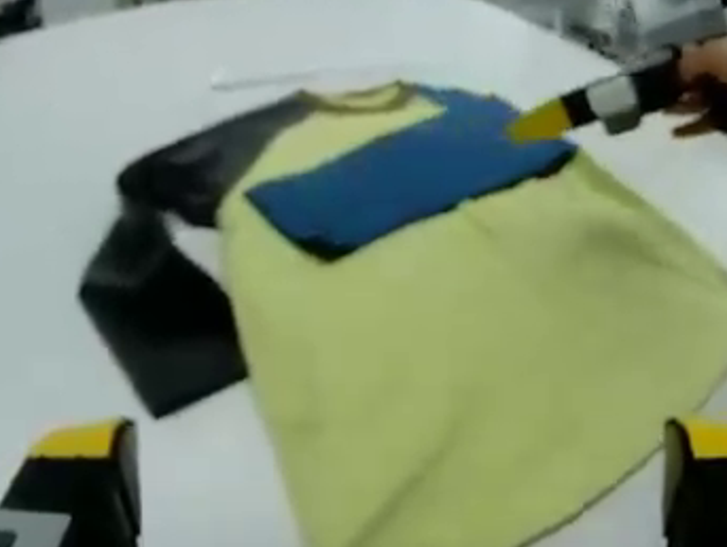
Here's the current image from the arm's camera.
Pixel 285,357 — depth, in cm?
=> Approx. 22.3 cm
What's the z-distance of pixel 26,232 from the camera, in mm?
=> Approx. 272 mm
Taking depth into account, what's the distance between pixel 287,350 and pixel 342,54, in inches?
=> Approx. 18.6 in
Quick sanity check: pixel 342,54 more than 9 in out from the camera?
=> Yes
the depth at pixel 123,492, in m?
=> Approx. 0.079 m
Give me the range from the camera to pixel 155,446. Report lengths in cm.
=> Approx. 18.2 cm
